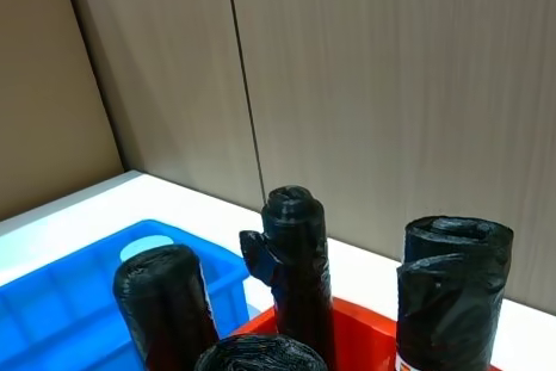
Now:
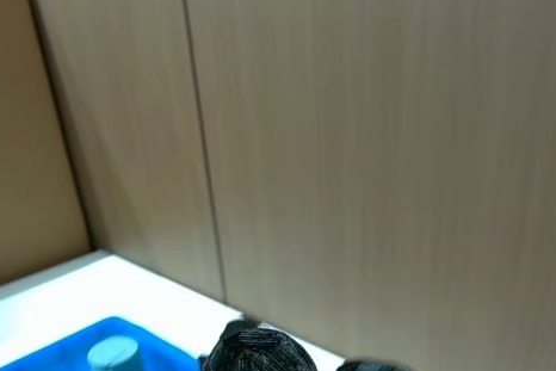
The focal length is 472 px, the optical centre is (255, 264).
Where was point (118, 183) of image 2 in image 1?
[146, 90]
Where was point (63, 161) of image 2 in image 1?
[88, 73]
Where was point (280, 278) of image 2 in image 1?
[326, 175]
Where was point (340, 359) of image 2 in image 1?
[394, 261]
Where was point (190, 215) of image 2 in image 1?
[224, 115]
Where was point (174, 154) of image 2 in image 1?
[204, 45]
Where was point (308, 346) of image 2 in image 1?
[357, 250]
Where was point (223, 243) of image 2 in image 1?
[262, 144]
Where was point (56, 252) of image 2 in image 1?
[88, 172]
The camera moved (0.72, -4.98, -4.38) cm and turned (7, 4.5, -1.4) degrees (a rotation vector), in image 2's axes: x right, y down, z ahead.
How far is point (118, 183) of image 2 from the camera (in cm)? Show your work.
Same point in image 1: (146, 90)
Lens distortion: small
With the camera's turn undone = (146, 90) rotated by (-7, -4.5, 1.4) degrees = (115, 147)
Shift in y = 147 - 183 = -36 px
Pixels from centre = 147 - 264 = -117 px
Depth = (focal length * move down - pixels from centre * move ahead) / shift = (472 * (-4.98) - (-117) * (-4.38)) / (-36) = (-2350.56 - 512.46) / (-36) = -2863.02 / (-36) = 79.5 cm
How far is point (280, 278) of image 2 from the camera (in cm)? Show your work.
Same point in image 1: (326, 175)
Lens distortion: small
With the camera's turn undone = (326, 175) rotated by (-7, -4.5, 1.4) degrees = (289, 235)
Shift in y = 235 - 278 = -43 px
Pixels from centre = 235 - 264 = -29 px
Depth = (focal length * move down - pixels from centre * move ahead) / shift = (472 * (-4.98) - (-29) * (-4.38)) / (-43) = (-2350.56 - 127.02) / (-43) = -2477.58 / (-43) = 57.6 cm
